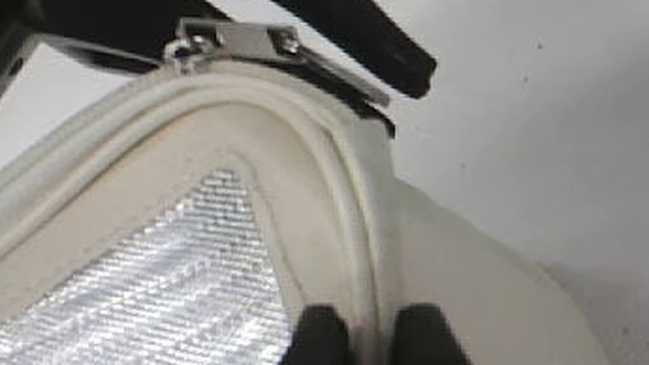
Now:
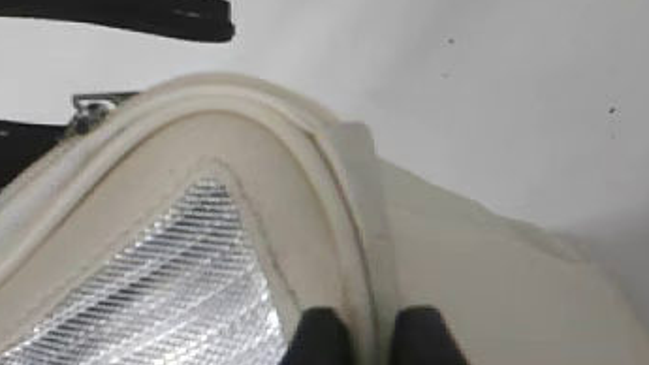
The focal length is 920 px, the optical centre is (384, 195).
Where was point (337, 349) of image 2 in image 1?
on the gripper
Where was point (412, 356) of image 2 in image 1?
on the gripper
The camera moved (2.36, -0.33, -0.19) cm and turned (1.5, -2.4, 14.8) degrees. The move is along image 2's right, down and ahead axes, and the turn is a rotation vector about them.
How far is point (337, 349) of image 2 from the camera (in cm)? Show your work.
In image 1: it moves with the camera, so can't triangulate
Estimated depth ≈ 10.5 cm
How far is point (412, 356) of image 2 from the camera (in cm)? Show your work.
In image 1: it moves with the camera, so can't triangulate
Estimated depth ≈ 10.2 cm
